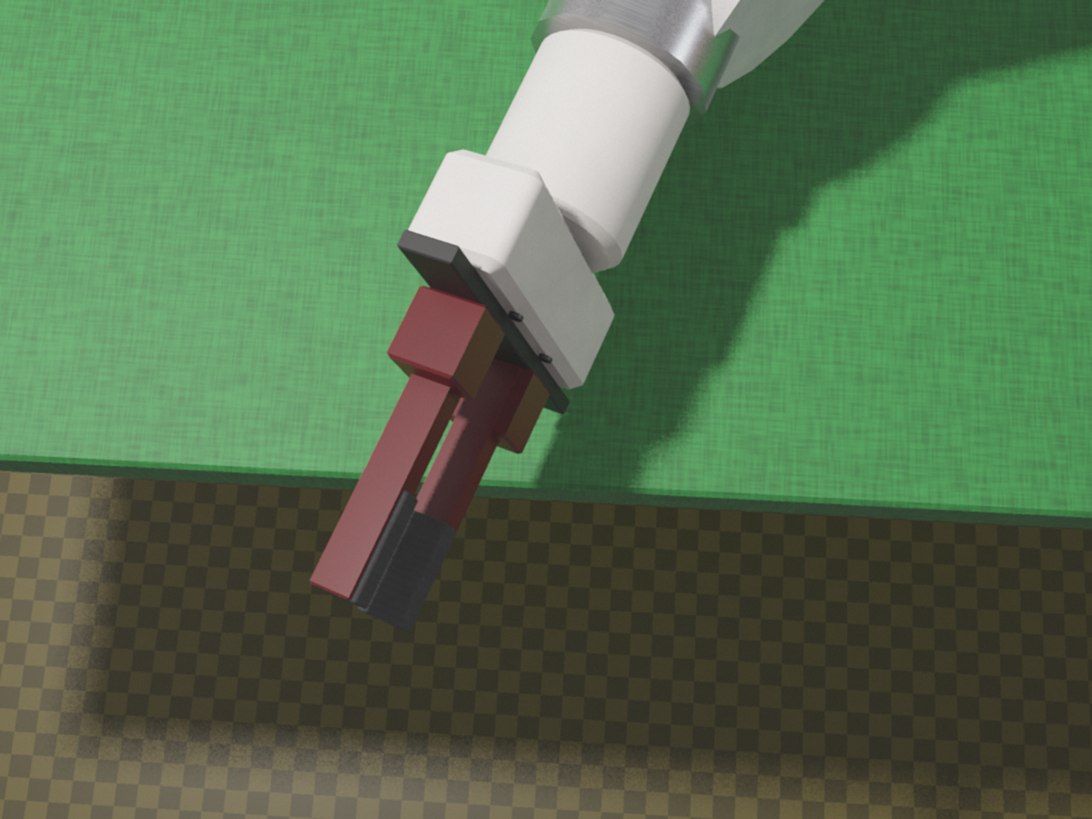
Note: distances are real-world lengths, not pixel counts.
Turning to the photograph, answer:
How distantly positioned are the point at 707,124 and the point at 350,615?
0.981 meters

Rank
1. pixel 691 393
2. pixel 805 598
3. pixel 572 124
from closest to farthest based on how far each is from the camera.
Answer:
pixel 572 124 → pixel 691 393 → pixel 805 598

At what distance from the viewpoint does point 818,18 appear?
1.829 ft

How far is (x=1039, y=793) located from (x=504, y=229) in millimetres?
1203

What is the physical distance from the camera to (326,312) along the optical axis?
530 millimetres

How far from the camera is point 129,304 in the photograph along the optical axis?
1.744 feet

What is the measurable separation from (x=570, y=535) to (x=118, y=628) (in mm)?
492

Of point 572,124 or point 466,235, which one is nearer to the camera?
point 466,235

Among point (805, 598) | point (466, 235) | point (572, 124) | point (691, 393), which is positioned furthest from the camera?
point (805, 598)

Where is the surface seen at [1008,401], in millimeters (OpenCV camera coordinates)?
(179, -3, 518)

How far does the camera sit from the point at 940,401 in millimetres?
518

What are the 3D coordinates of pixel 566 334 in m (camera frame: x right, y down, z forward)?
(0.007, -0.025, 0.442)

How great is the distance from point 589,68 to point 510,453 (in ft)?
0.515

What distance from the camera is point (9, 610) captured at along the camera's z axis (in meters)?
1.433

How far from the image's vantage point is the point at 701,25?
1.417ft

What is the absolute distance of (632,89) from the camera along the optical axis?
0.425 metres

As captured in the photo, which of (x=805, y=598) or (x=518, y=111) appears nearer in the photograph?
(x=518, y=111)

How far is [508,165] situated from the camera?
1.292ft

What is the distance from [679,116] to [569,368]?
91mm

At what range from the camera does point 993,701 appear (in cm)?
139.7

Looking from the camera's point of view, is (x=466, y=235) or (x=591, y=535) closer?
(x=466, y=235)

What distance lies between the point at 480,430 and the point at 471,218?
80mm

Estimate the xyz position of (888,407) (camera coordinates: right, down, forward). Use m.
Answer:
(0.133, -0.001, 0.518)
